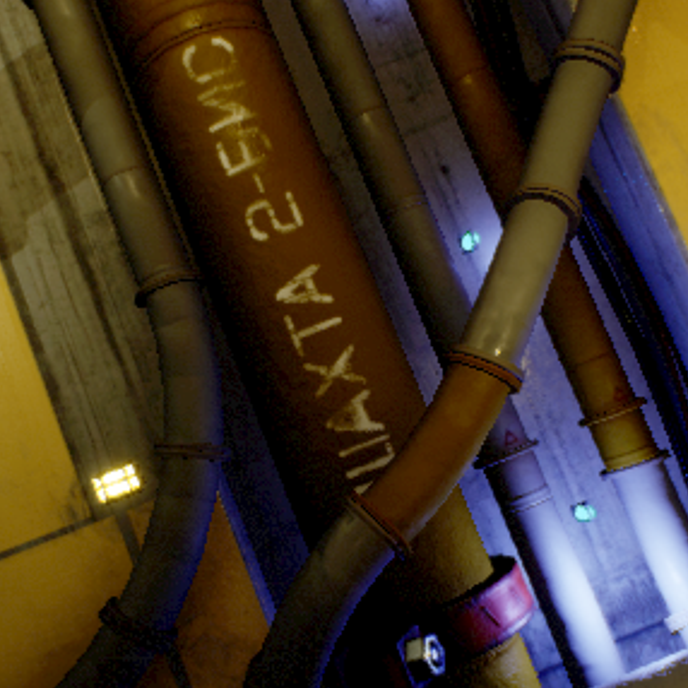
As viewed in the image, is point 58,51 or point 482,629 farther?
point 58,51

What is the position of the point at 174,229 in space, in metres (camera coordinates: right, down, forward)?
(-0.75, -0.49, 3.40)

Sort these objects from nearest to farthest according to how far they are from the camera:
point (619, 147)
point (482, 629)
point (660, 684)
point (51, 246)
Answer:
point (660, 684), point (482, 629), point (51, 246), point (619, 147)

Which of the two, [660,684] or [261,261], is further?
[261,261]

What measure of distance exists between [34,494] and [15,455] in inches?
7.7

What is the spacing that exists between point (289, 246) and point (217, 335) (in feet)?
2.81

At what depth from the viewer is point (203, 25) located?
3.49 m

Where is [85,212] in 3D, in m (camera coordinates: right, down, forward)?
(-1.21, -0.60, 3.60)

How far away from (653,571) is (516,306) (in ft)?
4.97

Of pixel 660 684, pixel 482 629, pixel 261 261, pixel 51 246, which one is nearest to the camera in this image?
pixel 660 684

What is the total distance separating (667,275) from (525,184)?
1125mm

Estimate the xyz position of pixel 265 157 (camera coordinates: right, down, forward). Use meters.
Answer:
(-0.35, -0.80, 3.41)

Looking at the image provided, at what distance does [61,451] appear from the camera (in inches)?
134

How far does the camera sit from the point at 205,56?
346 centimetres

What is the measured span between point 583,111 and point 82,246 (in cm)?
229

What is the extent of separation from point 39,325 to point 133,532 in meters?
1.04

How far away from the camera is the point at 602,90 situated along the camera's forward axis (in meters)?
3.40

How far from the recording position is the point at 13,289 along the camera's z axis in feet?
11.6

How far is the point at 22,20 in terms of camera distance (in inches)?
148

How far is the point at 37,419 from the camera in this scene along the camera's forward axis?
3.43 metres

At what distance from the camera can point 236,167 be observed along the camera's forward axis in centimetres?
339

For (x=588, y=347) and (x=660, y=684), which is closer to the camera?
(x=660, y=684)

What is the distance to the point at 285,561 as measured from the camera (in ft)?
12.5
